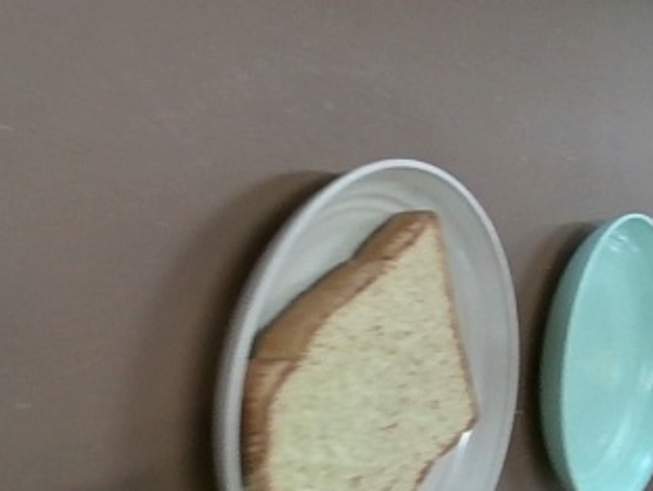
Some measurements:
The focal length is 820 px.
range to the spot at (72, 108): 9.8 inches.
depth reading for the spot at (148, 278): 10.7 inches.
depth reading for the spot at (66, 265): 9.8 inches.
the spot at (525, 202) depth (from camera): 18.6 inches.
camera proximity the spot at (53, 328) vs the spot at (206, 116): The spot at (53, 328).
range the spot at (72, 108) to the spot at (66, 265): 1.9 inches.
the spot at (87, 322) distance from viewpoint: 10.0 inches.
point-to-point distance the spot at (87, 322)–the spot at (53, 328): 0.5 inches.
